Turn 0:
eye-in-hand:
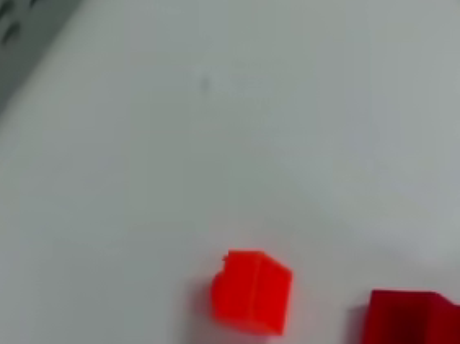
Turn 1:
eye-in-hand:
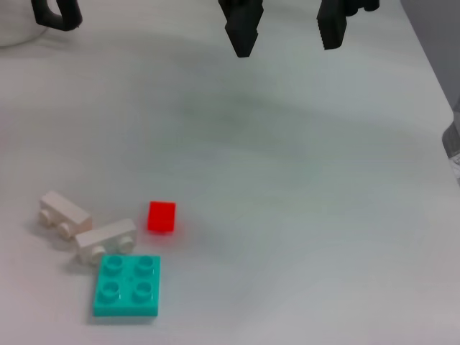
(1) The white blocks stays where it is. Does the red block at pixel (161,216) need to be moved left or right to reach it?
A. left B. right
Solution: A.
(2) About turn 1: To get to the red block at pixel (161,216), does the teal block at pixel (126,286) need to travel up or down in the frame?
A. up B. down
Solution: A.
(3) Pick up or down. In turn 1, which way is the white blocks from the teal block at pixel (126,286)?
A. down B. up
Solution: B.
